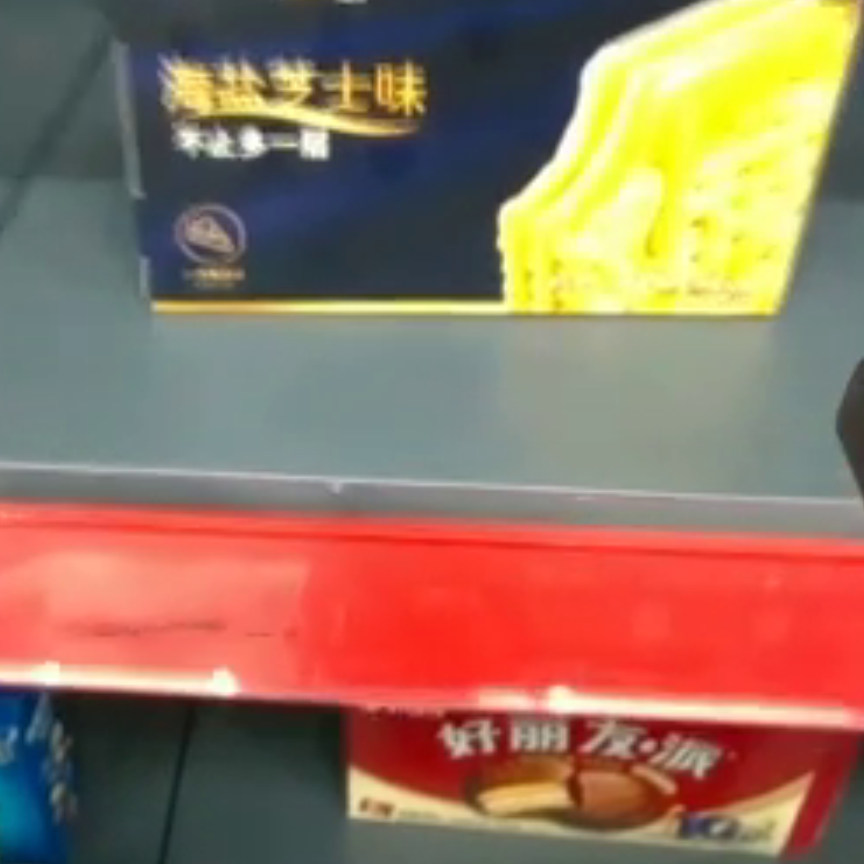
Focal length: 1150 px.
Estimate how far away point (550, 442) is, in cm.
27.0
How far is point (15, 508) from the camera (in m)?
0.264
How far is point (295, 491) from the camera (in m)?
0.261
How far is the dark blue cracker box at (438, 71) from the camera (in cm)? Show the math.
Actual size ≈ 17.3 cm
Opposite edges: (120, 71), (851, 71)
Size in pixels = 851 - 120 = 731 px
Distance = focal length * actual size / size in pixels = 1150 * 17.3 / 731 = 27.2 cm
